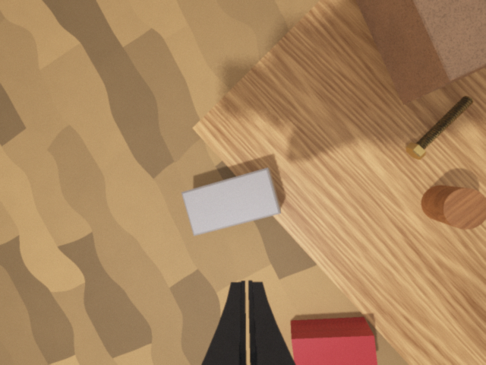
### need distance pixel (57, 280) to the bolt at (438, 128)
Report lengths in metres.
0.356m

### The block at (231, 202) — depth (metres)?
0.214m

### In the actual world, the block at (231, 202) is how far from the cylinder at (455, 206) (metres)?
0.152m

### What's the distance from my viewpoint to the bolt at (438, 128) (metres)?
0.209m

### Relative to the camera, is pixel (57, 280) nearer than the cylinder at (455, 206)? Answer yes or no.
No

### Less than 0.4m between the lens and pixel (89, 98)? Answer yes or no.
Yes

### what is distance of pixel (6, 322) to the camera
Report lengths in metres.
0.284m

